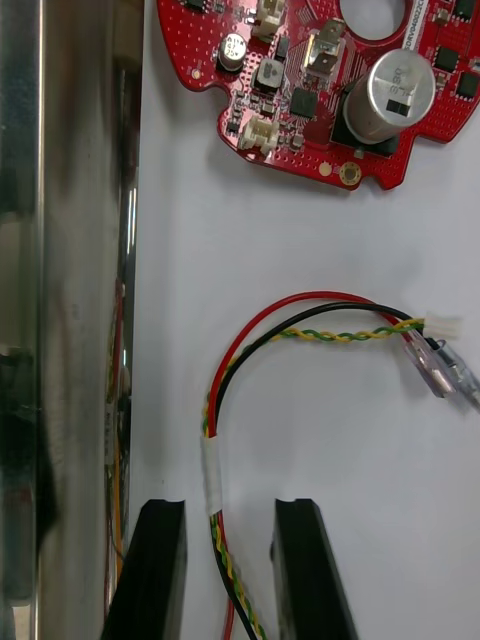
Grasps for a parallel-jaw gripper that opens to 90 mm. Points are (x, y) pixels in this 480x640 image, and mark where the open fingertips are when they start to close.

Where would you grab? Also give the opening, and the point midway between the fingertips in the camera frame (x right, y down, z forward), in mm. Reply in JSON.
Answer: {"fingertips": [[331, 39], [416, 174]], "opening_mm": 39, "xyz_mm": [36, -52, 97]}

